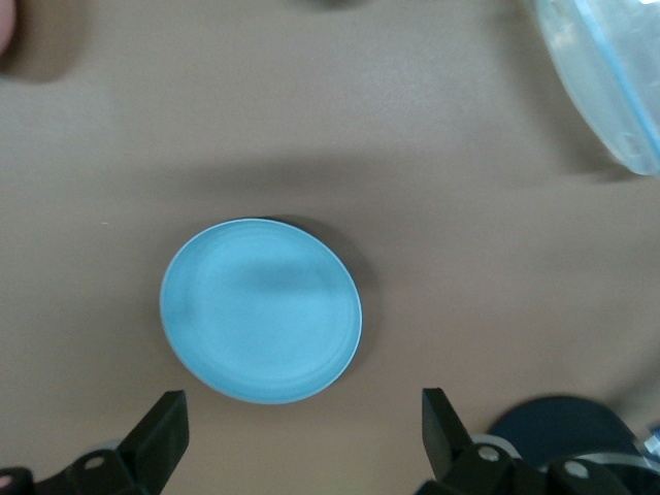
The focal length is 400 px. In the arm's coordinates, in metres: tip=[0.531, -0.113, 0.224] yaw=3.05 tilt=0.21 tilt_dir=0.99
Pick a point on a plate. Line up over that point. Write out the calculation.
Plate: at (260, 309)
Spot straight below the gripper: (342, 239)
Offset right in the picture ≈ -0.085 m
Offset up in the picture ≈ -0.077 m
Picture right, in the arm's axes = (cos(yaw), sin(yaw)) = (cos(3.05), sin(3.05)) = (-0.996, 0.091)
Picture up, in the arm's axes = (-sin(yaw), cos(yaw)) = (-0.091, -0.996)
Move = offset right × picture right + offset up × picture up = -0.085 × (-0.996, 0.091) + (-0.077) × (-0.091, -0.996) = (0.092, 0.069) m
Goal = tip + move = (0.531, -0.113) + (0.092, 0.069) = (0.623, -0.044) m
Distance to move = √(0.092² + 0.069²) = 0.115 m
Lined up to begin with (within 0.02 m)? 0.115 ≥ 0.02, so no
